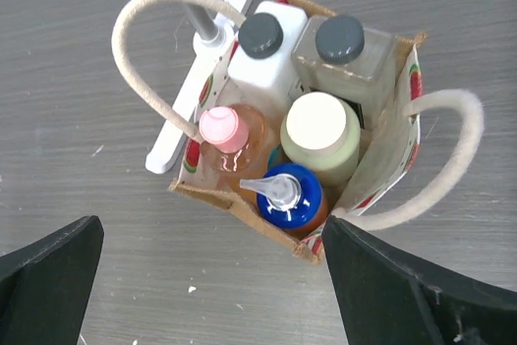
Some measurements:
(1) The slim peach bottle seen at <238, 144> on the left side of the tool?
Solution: No
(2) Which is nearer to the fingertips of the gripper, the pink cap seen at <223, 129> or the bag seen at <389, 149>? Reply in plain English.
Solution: The answer is the pink cap.
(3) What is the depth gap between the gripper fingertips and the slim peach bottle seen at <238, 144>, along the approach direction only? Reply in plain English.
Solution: 130 mm more.
